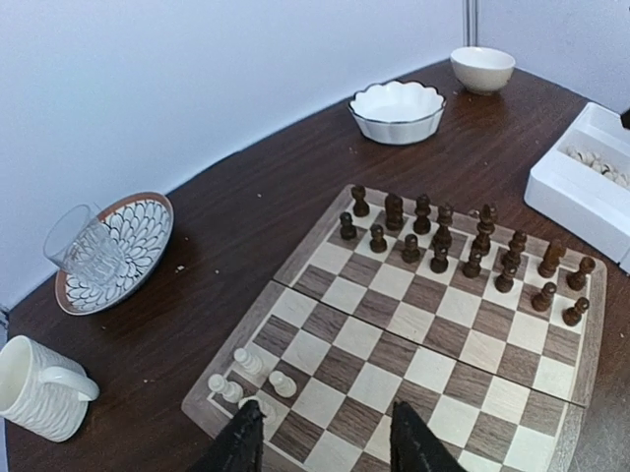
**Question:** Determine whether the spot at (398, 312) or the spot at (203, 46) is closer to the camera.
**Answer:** The spot at (398, 312)

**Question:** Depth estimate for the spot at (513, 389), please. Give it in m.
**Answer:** 0.195 metres

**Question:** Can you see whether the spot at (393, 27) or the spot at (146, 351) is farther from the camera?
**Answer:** The spot at (393, 27)

